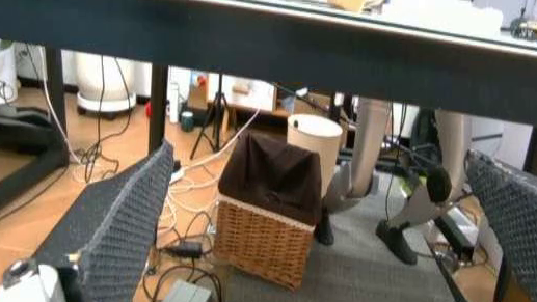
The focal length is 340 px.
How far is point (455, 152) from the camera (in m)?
1.08
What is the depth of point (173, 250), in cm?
131.1
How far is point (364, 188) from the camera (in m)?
1.12
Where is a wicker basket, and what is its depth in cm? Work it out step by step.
Position in the image: (263, 242)
Edge pixels: (217, 227), (306, 259)
Apparent size = √((306 - 217)² + (259 - 227)²) = 95 px
Real size ≈ 29.0 cm
Depth = focal length × real size / apparent size = 340 × 29.0 / 95 = 103.8 cm
